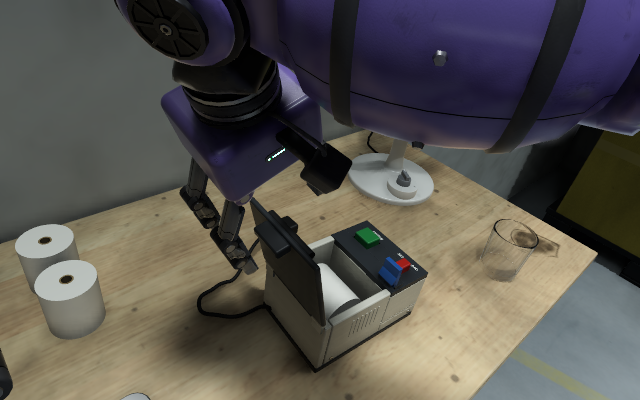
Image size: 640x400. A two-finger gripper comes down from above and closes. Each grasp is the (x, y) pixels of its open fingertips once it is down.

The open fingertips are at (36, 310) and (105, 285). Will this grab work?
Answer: Yes

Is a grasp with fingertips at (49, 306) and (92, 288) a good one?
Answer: No

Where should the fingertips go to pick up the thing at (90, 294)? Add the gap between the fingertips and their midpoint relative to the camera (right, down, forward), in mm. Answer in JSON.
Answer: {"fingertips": [[32, 307], [106, 283]], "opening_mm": 90, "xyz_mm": [-338, 129, 579]}

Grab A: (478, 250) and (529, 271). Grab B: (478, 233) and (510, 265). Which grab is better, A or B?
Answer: B

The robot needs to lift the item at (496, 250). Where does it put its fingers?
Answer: [[482, 241], [530, 265]]

